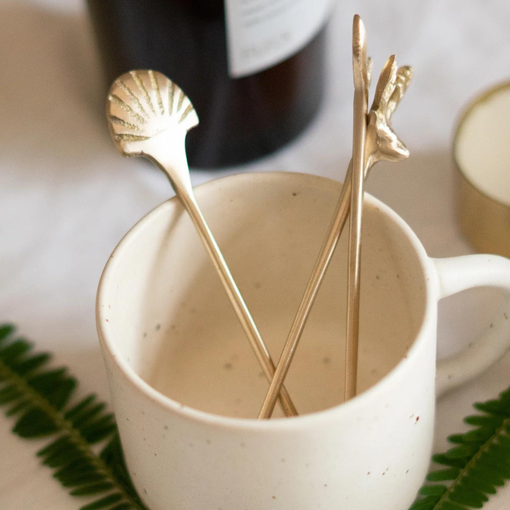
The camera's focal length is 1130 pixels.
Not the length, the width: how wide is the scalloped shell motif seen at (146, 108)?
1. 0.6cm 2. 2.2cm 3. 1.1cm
2.
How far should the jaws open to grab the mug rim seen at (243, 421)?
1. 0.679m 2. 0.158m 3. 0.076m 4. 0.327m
3.
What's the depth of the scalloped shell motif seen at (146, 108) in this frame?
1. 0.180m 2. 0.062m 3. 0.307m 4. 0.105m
3.
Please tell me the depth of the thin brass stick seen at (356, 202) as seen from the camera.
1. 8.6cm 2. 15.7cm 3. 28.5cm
3.
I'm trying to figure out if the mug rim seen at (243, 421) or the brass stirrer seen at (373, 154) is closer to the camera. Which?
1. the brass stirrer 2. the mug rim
2.
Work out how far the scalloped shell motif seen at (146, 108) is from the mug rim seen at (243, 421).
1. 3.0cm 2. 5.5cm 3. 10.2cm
3.
